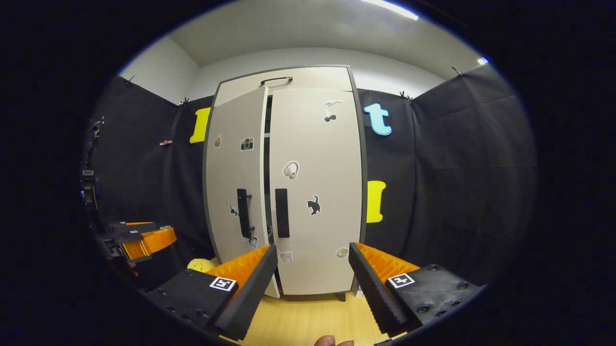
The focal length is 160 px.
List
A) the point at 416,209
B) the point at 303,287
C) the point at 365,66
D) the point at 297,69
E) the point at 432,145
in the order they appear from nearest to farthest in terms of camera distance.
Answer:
1. the point at 303,287
2. the point at 297,69
3. the point at 432,145
4. the point at 416,209
5. the point at 365,66

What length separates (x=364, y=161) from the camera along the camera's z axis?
0.416m

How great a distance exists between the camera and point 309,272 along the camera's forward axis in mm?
390

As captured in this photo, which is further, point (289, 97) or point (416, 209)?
point (416, 209)

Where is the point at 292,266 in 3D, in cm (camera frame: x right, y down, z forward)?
(-4.4, 33.6, 39.2)

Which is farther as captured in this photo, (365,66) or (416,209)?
(365,66)

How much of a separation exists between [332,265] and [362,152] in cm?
40.2

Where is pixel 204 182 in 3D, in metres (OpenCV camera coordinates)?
(-0.338, 0.043, 0.431)

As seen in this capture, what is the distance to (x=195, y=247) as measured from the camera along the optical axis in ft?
2.693

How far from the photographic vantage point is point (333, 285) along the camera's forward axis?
38.4 cm

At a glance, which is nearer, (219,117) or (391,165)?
(219,117)

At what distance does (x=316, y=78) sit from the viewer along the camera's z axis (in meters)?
0.456

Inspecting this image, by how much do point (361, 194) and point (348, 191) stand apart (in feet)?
0.132

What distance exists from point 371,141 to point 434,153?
46.2cm

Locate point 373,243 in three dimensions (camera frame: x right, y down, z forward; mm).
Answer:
(474, 582, 918)

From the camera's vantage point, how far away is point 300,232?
398 millimetres

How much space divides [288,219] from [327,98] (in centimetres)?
42.5

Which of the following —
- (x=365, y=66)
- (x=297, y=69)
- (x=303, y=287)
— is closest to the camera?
(x=303, y=287)

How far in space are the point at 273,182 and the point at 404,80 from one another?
1.605 metres

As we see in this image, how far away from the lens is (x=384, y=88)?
1019 millimetres

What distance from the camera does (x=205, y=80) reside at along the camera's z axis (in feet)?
3.437

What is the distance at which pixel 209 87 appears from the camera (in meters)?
1.046

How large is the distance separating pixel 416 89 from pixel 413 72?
1.168ft
